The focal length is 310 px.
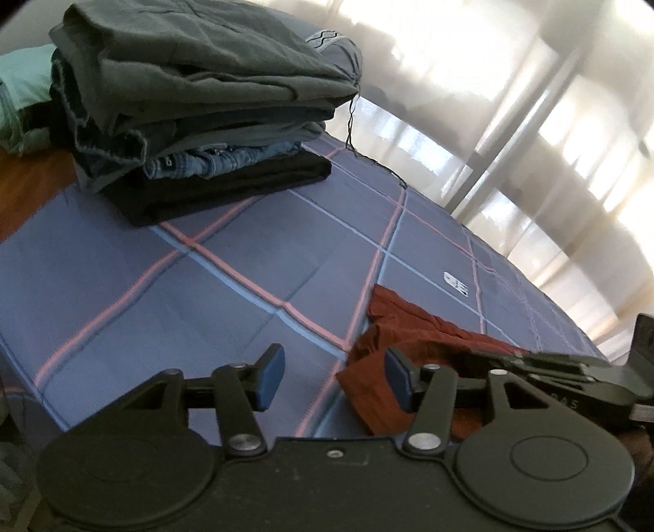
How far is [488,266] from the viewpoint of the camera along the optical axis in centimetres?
50.2

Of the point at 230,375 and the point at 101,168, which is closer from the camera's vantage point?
the point at 230,375

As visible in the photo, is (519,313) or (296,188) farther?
(519,313)

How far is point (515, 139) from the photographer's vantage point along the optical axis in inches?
20.27

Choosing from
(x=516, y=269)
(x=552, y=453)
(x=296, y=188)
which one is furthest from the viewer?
(x=516, y=269)

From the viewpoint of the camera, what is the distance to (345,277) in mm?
279

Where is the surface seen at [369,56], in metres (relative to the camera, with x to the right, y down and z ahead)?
(0.072, -0.474, 0.509)

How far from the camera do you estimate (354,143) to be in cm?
63.7

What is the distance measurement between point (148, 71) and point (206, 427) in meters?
0.185

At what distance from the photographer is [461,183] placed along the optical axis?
61.7 cm

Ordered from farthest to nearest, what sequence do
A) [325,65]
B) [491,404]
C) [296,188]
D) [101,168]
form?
[296,188], [325,65], [101,168], [491,404]

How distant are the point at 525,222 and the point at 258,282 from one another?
64.5 cm

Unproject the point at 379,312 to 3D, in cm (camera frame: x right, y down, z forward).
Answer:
(3.9, 2.7, 26.0)

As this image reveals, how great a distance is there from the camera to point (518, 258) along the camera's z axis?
65.2 centimetres

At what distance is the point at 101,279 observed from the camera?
0.513 ft

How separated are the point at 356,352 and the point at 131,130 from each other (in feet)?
0.661

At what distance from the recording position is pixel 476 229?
660mm

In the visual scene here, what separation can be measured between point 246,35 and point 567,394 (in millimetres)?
324

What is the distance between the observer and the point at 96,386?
0.117 metres

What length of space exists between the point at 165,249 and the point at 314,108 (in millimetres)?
191

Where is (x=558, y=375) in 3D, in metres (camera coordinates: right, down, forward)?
(0.152, 0.065, 0.157)

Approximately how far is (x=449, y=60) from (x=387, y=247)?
45.0 cm
